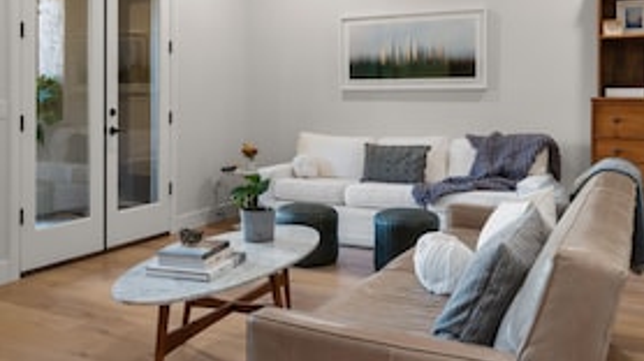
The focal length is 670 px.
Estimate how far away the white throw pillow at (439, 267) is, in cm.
262.5
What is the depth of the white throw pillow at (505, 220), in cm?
267.2
